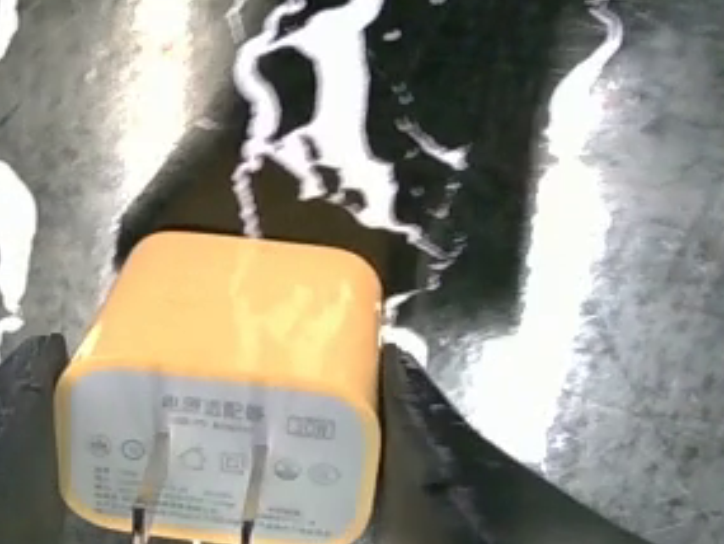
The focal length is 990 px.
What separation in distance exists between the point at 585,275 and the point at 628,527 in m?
0.048

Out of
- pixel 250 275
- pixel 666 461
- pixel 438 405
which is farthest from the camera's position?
pixel 666 461

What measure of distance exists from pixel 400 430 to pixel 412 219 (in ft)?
0.161

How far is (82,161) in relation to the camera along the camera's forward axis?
0.156m

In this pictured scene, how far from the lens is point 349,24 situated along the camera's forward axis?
0.476 feet

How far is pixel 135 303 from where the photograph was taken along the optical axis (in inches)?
5.29

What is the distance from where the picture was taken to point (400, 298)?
0.162 meters

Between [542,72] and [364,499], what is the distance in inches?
2.59

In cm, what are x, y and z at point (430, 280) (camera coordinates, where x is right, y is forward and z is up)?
(1.0, 16.1, -0.1)

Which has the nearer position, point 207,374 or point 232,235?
point 207,374

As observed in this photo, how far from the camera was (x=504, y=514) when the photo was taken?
87 millimetres

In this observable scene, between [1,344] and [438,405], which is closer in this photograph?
[438,405]

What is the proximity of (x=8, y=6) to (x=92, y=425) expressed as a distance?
0.068 m

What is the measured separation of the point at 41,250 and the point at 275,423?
6.3 cm

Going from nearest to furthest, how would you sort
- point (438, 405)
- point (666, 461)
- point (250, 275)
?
point (438, 405), point (250, 275), point (666, 461)

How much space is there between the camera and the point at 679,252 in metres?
0.156

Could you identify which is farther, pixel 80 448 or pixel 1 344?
pixel 1 344

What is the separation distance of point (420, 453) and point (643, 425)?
0.076 m

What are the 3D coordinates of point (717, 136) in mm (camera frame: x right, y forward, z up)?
(51, 149, 20)

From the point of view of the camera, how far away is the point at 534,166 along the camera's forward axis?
0.499 feet

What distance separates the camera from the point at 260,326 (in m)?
0.132

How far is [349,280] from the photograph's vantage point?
147 mm

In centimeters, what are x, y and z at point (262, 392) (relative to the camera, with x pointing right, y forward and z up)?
(-1.3, 12.4, -1.5)
